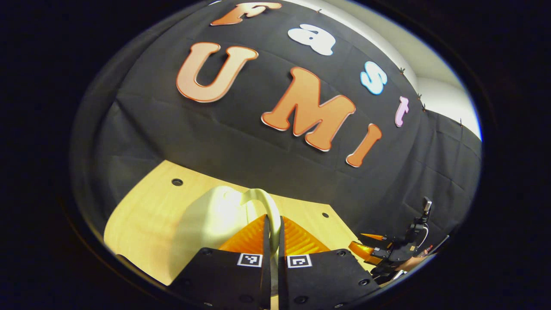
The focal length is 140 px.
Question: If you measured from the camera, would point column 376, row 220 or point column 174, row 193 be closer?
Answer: point column 174, row 193

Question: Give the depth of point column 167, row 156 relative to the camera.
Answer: 568 mm

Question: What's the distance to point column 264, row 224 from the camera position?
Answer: 113 mm

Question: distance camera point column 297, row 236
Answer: 93 mm

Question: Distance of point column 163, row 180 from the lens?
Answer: 458 mm

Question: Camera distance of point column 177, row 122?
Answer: 494 mm

